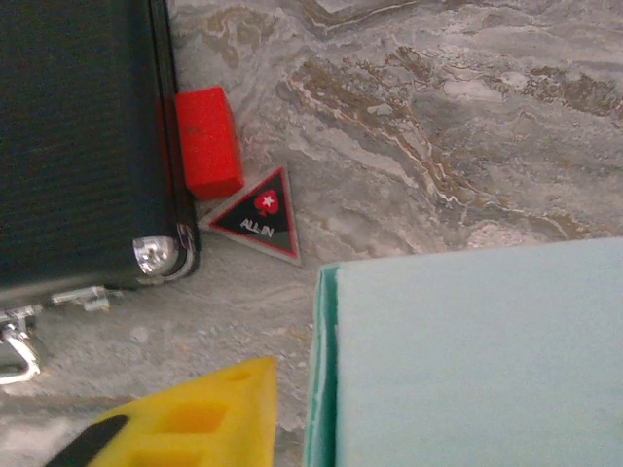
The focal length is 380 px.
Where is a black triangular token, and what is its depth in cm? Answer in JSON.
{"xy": [258, 217], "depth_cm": 23.4}
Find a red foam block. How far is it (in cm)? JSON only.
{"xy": [209, 141], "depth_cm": 22.1}
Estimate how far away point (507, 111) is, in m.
0.252
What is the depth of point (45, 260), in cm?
17.4
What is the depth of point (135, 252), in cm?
17.2
